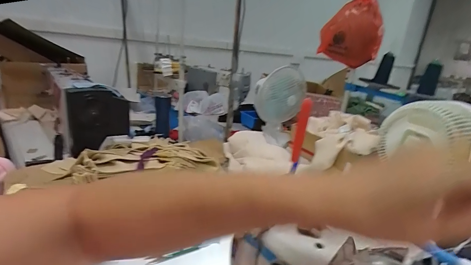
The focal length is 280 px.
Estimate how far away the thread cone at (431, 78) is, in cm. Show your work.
Edges: (436, 60), (424, 95)
Actual span ≈ 10.8 cm
Span in the image = √((436 - 424)² + (95 - 60)²) = 37 px
Distance from the camera = focal length · actual span / span in the image = 280 · 10.8 / 37 = 81.7 cm
